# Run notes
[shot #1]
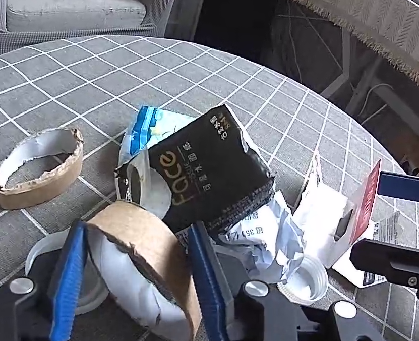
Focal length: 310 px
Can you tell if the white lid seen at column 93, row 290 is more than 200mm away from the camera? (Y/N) N.
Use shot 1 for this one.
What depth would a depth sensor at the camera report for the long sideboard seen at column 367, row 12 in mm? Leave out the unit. 717
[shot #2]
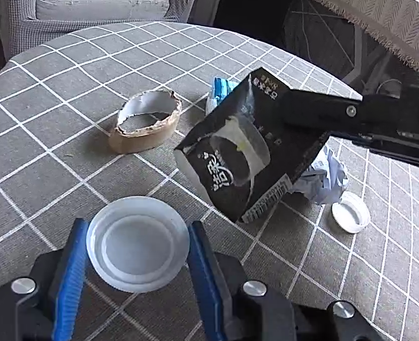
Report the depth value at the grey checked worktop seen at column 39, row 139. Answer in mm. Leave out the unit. 173
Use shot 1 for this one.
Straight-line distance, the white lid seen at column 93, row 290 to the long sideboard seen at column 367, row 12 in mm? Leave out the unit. 923
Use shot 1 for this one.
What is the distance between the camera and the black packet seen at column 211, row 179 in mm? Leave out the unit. 143
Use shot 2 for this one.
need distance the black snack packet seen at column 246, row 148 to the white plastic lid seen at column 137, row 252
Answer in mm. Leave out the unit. 71
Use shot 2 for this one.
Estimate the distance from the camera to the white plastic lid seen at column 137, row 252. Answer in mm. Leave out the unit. 121
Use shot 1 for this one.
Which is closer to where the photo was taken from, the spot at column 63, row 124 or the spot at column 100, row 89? spot at column 63, row 124
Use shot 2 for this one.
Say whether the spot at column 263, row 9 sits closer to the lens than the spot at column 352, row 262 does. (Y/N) N.
